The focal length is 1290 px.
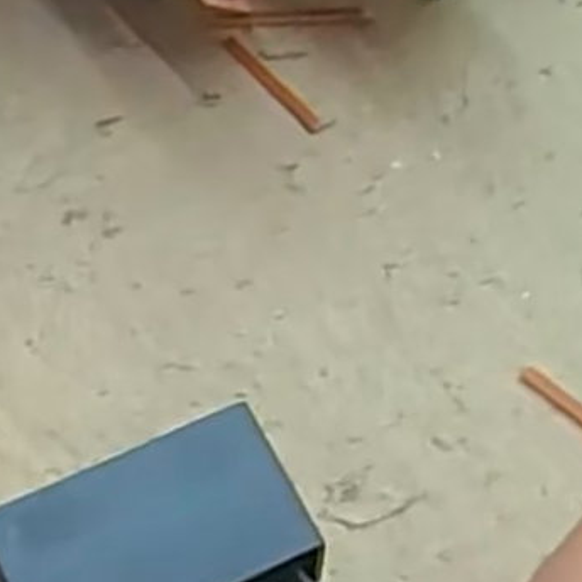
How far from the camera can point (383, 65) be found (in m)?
0.28

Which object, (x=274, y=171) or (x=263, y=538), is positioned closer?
(x=263, y=538)

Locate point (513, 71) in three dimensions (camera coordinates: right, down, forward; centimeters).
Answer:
(4.7, -4.6, 27.8)

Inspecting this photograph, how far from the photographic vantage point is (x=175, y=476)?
0.20 meters

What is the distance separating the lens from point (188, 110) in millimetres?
270

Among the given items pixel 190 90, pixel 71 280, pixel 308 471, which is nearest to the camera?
pixel 308 471

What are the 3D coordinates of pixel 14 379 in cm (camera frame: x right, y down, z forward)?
(-5.0, 1.6, 23.2)

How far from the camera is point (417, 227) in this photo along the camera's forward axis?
0.831ft

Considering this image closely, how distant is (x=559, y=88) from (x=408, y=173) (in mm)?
41

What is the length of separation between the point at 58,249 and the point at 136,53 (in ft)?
0.17

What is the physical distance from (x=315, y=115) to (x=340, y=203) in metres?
0.02

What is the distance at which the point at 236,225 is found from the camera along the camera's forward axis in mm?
253

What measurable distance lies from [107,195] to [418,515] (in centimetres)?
9.0

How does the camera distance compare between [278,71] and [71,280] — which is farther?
[278,71]

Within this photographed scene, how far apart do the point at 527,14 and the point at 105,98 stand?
9.3cm

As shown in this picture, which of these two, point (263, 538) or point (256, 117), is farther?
point (256, 117)

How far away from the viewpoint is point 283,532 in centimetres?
19.7

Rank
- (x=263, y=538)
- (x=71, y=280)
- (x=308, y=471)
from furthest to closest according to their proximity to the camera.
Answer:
1. (x=71, y=280)
2. (x=308, y=471)
3. (x=263, y=538)

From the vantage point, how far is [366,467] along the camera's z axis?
0.736ft

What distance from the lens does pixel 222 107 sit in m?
0.27

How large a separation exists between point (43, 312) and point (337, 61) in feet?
0.28

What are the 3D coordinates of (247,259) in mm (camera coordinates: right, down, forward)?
(-8, -6, 249)

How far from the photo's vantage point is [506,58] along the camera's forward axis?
280mm
